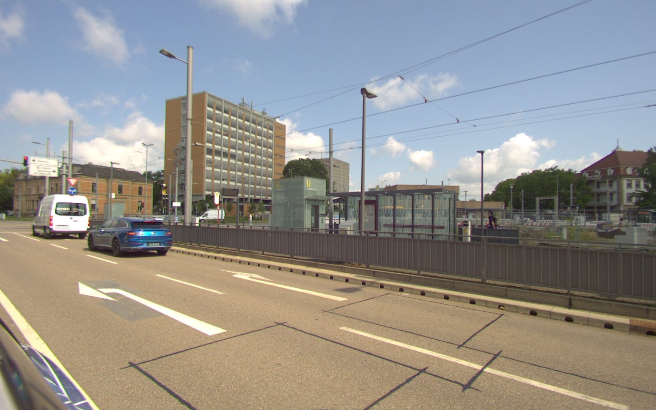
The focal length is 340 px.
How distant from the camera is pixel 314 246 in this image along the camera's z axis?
10.0 meters

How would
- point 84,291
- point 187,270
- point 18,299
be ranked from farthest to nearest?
1. point 187,270
2. point 84,291
3. point 18,299

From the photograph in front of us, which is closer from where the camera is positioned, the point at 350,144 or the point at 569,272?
the point at 569,272

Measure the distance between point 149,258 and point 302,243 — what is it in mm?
4800

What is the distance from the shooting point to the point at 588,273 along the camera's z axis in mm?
5874

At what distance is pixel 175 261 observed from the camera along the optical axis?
39.6 ft

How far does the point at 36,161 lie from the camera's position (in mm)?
27917

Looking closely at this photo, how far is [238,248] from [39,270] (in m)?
5.63

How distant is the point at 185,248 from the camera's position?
11.0 m

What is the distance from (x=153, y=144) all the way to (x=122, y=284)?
6241 centimetres

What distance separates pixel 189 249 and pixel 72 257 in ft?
16.1

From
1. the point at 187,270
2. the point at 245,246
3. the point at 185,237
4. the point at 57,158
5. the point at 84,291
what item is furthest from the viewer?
the point at 57,158

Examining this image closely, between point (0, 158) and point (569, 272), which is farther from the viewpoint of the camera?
point (0, 158)

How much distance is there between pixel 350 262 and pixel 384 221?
1192 cm

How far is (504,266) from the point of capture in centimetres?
667

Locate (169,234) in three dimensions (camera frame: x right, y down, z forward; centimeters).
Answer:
(-476, 92, 1061)

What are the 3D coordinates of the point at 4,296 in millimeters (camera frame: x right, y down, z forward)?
(-5755, 1630, 6164)

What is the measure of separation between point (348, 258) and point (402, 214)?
11.6 metres

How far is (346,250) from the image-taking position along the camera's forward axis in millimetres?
9196

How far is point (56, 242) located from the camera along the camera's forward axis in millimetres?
18589

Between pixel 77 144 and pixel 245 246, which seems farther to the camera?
pixel 77 144

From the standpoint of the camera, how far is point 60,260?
11430 millimetres

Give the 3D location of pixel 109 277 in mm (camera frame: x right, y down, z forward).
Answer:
(-5319, 1780, 8488)
